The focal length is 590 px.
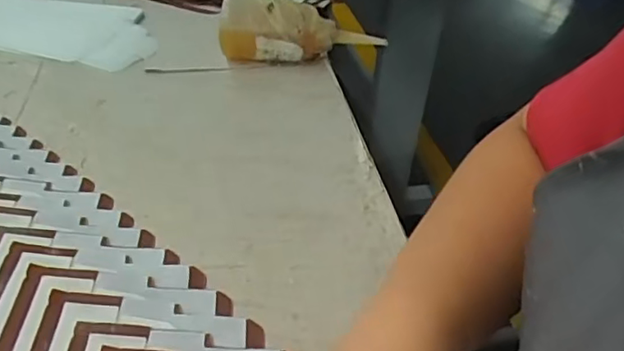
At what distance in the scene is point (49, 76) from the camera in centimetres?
56.4

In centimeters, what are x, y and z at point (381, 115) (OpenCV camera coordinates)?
(15.9, -13.9, 139.8)

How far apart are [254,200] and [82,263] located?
0.13 m

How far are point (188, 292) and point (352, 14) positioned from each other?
80.8 centimetres

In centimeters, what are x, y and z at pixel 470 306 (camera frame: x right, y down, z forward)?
(6.9, 5.7, 26.2)

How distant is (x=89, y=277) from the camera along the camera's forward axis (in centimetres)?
34.5

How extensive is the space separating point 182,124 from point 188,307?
0.669 ft

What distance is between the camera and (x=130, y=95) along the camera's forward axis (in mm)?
534

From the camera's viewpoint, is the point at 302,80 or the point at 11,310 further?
the point at 302,80

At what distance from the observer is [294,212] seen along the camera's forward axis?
1.372 feet

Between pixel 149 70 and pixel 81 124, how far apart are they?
115 mm

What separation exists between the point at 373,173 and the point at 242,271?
0.14 m

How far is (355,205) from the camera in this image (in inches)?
16.75

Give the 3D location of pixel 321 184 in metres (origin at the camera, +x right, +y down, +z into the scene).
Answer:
(0.007, 0.007, 0.446)

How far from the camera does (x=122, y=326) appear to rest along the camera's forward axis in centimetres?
32.0

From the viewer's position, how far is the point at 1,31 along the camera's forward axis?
0.65 metres

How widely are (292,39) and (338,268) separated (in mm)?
279

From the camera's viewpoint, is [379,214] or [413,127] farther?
[413,127]

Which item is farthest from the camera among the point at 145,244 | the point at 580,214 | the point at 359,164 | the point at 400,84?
the point at 400,84

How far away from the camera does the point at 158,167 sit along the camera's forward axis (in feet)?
1.48

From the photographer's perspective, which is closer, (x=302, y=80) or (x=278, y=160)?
(x=278, y=160)

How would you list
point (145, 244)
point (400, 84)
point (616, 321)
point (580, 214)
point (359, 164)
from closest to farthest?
1. point (616, 321)
2. point (580, 214)
3. point (145, 244)
4. point (359, 164)
5. point (400, 84)

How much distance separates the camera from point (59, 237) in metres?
0.37
